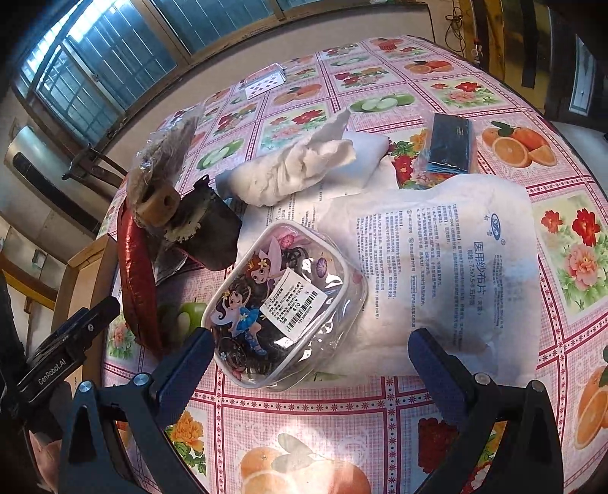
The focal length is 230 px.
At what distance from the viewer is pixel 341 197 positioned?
0.164m

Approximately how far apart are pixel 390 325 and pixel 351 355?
0.030 m

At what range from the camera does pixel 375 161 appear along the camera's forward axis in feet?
0.616

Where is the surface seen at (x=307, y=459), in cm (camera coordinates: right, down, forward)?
(-0.2, 12.8, 11.0)

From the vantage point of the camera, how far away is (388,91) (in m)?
0.259

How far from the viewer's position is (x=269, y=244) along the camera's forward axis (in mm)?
142

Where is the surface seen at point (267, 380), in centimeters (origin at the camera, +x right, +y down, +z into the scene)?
(-2.2, 6.2, 11.0)

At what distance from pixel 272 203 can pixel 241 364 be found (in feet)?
0.424

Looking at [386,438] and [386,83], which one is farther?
[386,83]

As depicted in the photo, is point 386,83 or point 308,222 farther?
point 386,83

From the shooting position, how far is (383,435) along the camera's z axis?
0.347 ft

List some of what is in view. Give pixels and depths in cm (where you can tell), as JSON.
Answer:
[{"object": "clear cartoon-print pouch", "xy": [281, 304]}, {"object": "white gauze packet", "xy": [437, 262], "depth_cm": 10.8}, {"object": "blue pack", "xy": [450, 143], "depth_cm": 15.1}]

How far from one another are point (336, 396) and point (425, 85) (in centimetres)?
38.9

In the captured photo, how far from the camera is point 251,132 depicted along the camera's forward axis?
1.023ft

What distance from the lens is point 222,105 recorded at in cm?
45.9

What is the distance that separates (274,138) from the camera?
278 millimetres

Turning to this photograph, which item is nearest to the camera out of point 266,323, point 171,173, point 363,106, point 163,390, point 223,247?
point 163,390

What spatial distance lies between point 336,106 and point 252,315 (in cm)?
29.5
